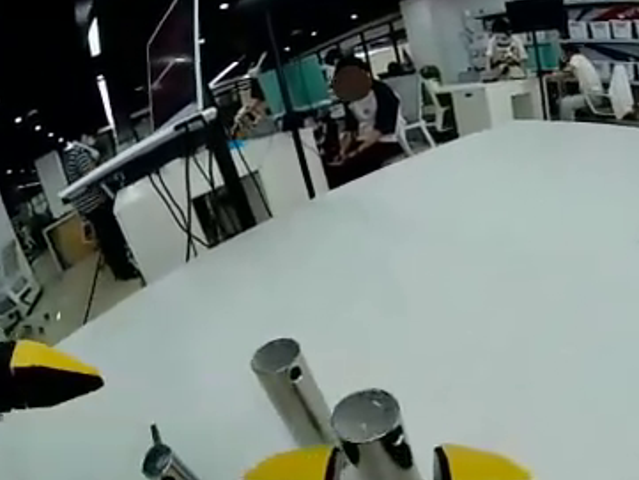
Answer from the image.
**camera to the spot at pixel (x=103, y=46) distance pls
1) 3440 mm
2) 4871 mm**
1

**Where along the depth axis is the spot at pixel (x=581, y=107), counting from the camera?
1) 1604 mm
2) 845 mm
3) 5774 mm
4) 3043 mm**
4

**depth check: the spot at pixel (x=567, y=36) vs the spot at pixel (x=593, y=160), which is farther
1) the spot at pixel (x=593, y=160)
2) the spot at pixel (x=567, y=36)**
2

